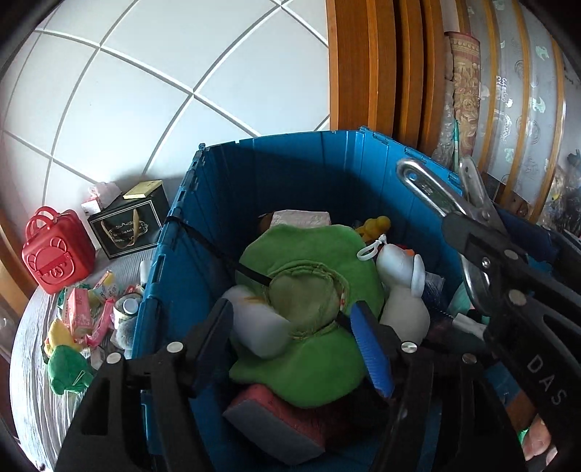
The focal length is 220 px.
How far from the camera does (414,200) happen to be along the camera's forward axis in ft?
1.17

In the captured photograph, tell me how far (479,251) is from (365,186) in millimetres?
483

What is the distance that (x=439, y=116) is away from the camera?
640 mm

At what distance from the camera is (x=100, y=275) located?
0.56 metres

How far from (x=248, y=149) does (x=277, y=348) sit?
43.1 cm

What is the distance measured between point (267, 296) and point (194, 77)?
66.6 cm

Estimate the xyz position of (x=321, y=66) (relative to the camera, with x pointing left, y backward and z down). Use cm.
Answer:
(-10.9, -56.6, -60.4)

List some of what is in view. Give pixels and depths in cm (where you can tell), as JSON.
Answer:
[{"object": "red toy case", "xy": [55, 254]}, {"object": "small black gift bag", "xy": [127, 225], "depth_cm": 56.7}, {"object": "black strap", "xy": [203, 239], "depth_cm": 21.0}, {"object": "green plush", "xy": [308, 261], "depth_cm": 23.6}]

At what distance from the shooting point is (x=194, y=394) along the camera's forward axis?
59 millimetres

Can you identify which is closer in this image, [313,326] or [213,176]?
[313,326]

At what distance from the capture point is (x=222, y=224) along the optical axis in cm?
40.6

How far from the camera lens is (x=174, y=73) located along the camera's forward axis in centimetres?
45.1

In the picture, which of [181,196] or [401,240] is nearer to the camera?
[181,196]

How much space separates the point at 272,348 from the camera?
182mm

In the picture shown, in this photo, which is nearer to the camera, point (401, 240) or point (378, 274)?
point (378, 274)

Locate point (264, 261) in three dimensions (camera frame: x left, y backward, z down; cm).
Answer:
(2.9, -25.9, 1.9)

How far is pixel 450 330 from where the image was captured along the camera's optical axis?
0.18 m

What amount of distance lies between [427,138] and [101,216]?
1.21 m
